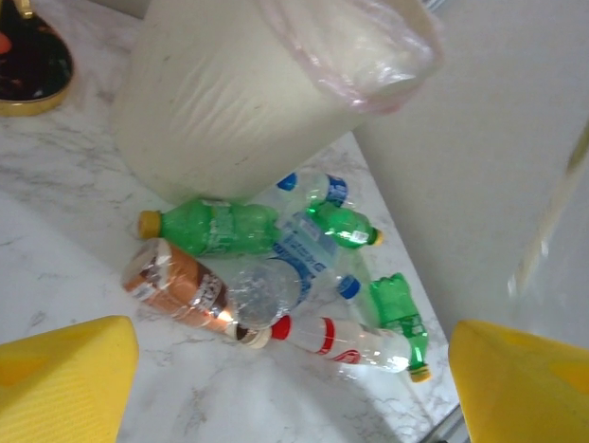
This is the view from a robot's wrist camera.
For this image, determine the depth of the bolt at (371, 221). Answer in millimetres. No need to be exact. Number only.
not in the image
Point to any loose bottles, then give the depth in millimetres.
(272, 270), 358 millimetres
